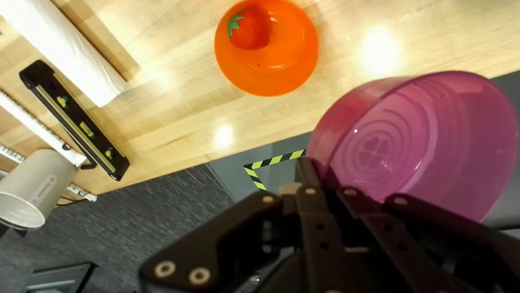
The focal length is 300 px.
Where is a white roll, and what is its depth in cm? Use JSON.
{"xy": [33, 15], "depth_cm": 34.6}
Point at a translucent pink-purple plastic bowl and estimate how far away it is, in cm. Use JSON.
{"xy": [414, 136], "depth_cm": 19.8}
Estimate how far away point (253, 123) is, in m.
0.47
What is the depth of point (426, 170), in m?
0.20
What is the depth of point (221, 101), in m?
0.45
